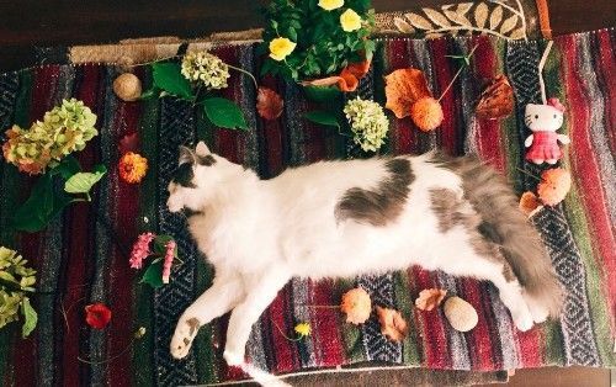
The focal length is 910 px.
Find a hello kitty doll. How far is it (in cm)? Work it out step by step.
Position in the image: (545, 132)
Edge pixels: (541, 163), (547, 100)
Span in pixels = sqrt((547 - 541)^2 + (163 - 100)^2) = 63 px
Physical span: about 8.8 cm
Depth = focal length * physical span / span in pixels = 910 * 8.8 / 63 = 127.1 cm
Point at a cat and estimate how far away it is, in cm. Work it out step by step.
Position in the image: (352, 234)
Edge pixels: (190, 231), (537, 234)
Span in pixels = sqrt((537 - 190)^2 + (234 - 231)^2) = 347 px
Physical span: about 45.6 cm
Depth = focal length * physical span / span in pixels = 910 * 45.6 / 347 = 119.6 cm
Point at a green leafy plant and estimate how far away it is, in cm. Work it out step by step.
Position in the image: (200, 86)
Edge pixels: (157, 62), (247, 123)
Span in pixels = sqrt((247 - 157)^2 + (123 - 62)^2) = 109 px
Physical span: about 15.3 cm
Depth = focal length * physical span / span in pixels = 910 * 15.3 / 109 = 127.7 cm
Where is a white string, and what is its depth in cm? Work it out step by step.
Position in the image: (541, 70)
Edge pixels: (543, 104), (547, 42)
Span in pixels = sqrt((547 - 543)^2 + (104 - 42)^2) = 62 px
Physical span: about 9.0 cm
Depth = focal length * physical span / span in pixels = 910 * 9.0 / 62 = 132.1 cm
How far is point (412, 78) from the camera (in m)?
1.305
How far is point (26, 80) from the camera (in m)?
1.308
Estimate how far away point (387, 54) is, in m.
1.326
